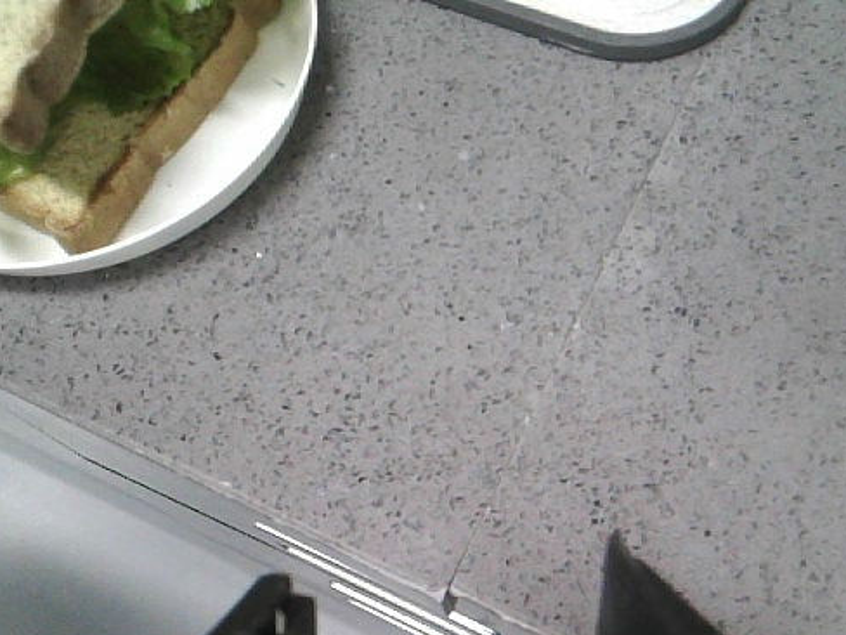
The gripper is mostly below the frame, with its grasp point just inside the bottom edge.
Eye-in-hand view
- jaws-to-bread at <2, 85> translation: 12 centimetres left / 7 centimetres up / 15 centimetres forward.
